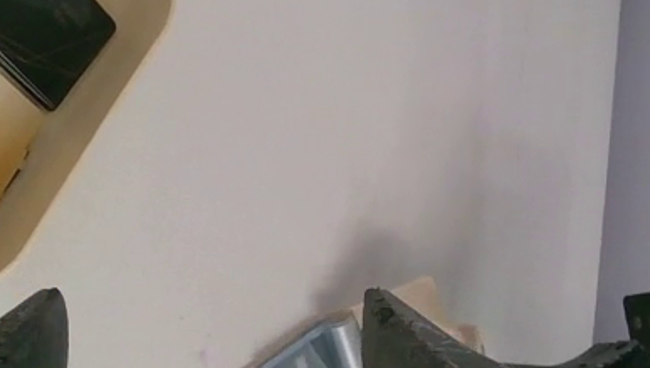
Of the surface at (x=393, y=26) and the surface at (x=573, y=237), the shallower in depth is the surface at (x=393, y=26).
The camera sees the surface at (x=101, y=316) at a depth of 13.7 inches.
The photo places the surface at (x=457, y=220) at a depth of 24.3 inches.
